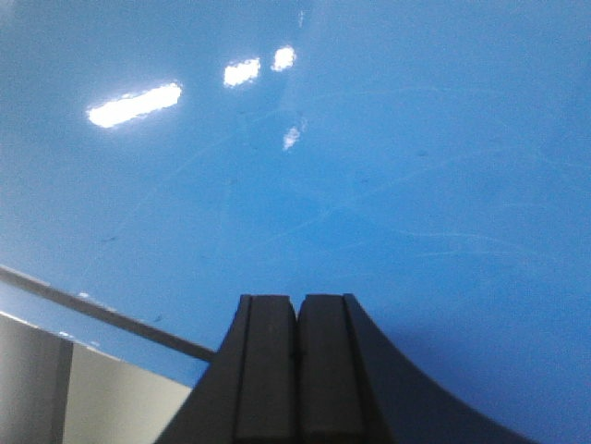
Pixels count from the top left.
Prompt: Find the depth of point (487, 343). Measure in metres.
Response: The camera is 0.162 metres from point (487, 343).

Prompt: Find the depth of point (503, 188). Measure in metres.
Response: The camera is 0.166 metres from point (503, 188).

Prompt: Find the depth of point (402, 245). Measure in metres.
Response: The camera is 0.165 metres from point (402, 245).

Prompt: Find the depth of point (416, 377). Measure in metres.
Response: The camera is 0.079 metres from point (416, 377).

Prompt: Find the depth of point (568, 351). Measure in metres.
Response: The camera is 0.161 metres from point (568, 351).

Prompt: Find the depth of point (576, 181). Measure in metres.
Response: The camera is 0.166 metres from point (576, 181).

